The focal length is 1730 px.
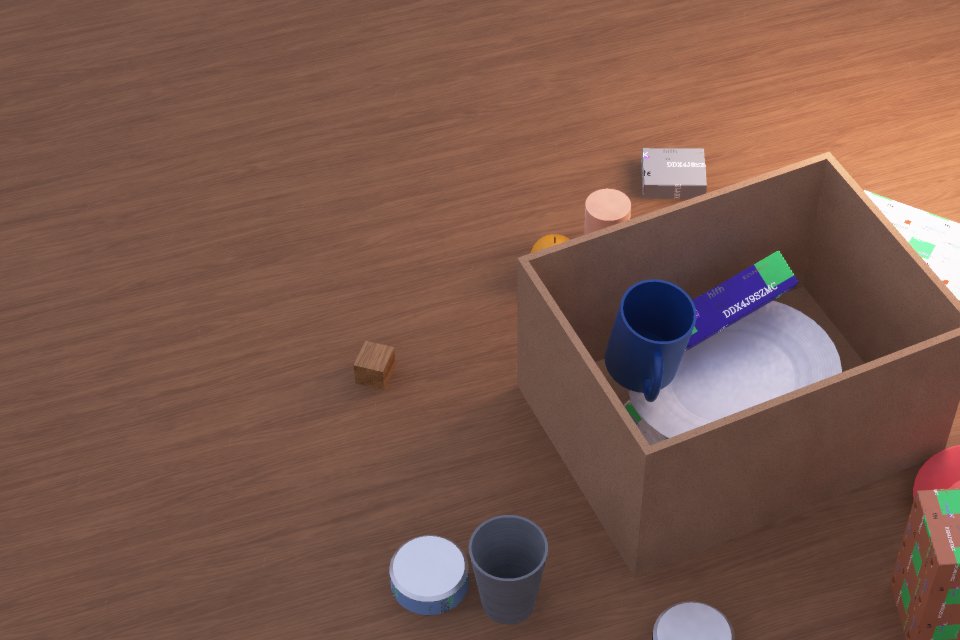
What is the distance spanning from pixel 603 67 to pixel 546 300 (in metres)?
0.69

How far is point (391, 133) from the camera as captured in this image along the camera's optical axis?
2369 mm

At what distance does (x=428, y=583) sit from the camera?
72.56 inches

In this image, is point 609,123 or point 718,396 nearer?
point 718,396

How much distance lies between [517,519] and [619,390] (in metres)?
0.30

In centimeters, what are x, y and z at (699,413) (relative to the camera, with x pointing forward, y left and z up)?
(193.6, -24.5, -10.4)

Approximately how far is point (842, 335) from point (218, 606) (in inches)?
32.09

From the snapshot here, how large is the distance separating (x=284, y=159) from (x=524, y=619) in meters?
0.79

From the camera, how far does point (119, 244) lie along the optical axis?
2235 millimetres

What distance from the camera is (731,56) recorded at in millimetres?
2465

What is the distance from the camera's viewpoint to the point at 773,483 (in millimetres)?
1870

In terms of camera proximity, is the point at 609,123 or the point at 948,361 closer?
the point at 948,361

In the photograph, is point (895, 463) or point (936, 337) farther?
point (895, 463)

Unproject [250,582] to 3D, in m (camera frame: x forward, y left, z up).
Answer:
(1.889, 0.250, -0.286)

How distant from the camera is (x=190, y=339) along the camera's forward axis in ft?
6.97

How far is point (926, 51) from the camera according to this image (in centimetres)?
246.6

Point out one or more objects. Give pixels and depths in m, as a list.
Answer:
- cup (508,559): 1.860 m
- can (429,575): 1.850 m

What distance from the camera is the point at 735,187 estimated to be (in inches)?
77.65
